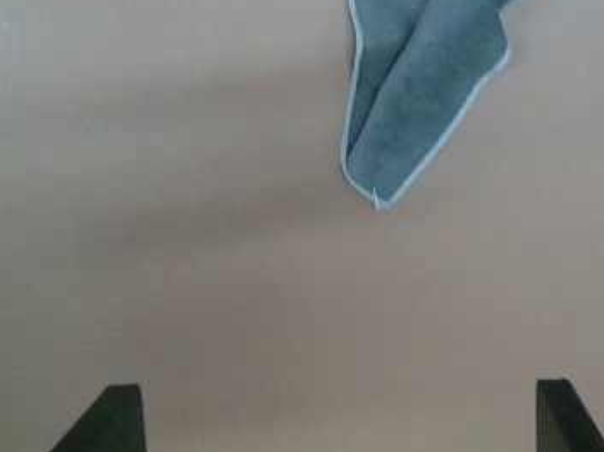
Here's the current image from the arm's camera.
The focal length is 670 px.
What is the depth value of the small dark grey soft towel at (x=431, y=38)?
=> Approximately 0.509 m.
The small dark grey soft towel: left or right of the hand?
=> Right.
